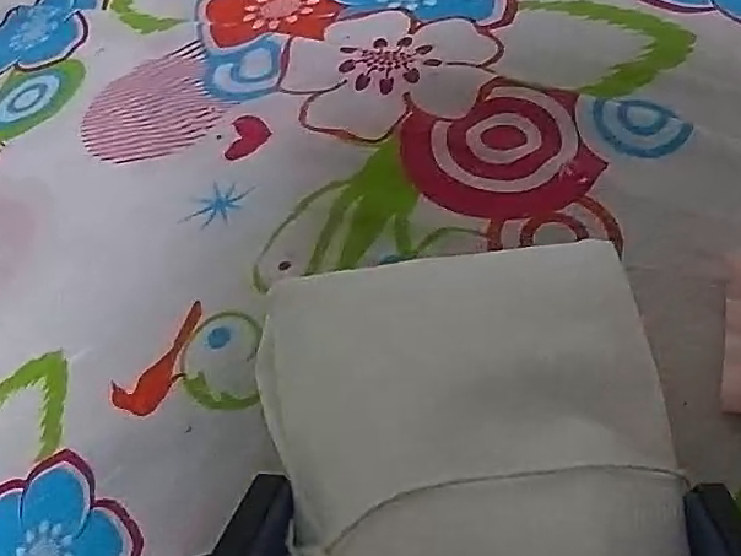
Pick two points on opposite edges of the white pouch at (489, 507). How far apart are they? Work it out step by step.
Actual size ≈ 5.7 cm
Opposite edges: (293, 532), (685, 484)
Size in pixels = sqrt((685 - 293)^2 + (532 - 484)^2) = 395 px
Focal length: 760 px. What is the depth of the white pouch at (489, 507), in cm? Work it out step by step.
Distance from the camera = focal length * actual size / size in pixels = 760 * 5.7 / 395 = 11.0 cm
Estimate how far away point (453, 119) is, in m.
0.200
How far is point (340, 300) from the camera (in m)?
0.127
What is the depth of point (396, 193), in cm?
18.3
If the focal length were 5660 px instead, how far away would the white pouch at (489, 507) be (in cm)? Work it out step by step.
Distance from the camera = focal length * actual size / size in pixels = 5660 * 5.7 / 395 = 81.7 cm
